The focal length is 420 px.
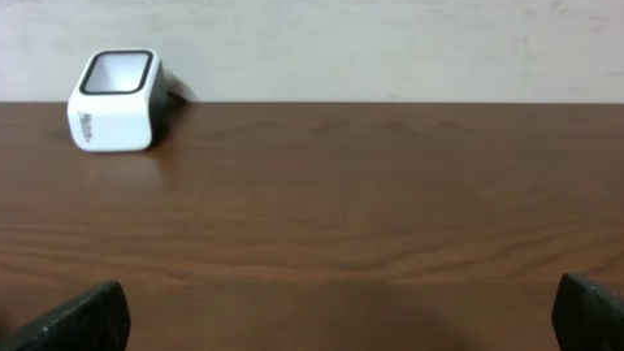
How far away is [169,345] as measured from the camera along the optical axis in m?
0.28

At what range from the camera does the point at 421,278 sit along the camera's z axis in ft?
1.04

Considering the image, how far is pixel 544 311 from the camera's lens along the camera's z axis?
28.6cm

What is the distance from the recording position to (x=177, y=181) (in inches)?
17.33

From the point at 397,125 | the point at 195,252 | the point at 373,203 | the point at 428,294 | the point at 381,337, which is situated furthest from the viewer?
the point at 397,125

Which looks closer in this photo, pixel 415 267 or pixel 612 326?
pixel 612 326

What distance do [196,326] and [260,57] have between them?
1.266ft

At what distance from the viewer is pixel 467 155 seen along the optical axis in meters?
0.47

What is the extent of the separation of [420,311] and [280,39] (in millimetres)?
400

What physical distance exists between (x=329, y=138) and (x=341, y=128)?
1.25 inches

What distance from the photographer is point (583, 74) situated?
0.55m

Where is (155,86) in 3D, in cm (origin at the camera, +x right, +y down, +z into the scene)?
(-18.4, -10.5, 50.5)

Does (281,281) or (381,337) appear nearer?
(381,337)

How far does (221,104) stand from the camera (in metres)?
0.60

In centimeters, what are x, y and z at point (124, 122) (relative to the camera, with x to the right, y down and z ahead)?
(-20.5, -5.8, 47.0)

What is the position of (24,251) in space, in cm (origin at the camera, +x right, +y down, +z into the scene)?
(-23.5, 6.2, 35.8)

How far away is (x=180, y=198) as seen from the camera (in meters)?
0.41

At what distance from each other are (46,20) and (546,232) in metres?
0.64

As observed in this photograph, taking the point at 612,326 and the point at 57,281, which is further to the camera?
the point at 57,281

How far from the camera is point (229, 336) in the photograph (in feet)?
0.93

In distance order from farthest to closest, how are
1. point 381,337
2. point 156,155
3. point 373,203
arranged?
point 156,155 > point 373,203 > point 381,337

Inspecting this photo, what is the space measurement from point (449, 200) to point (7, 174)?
0.46 meters

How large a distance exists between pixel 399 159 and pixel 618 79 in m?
0.36
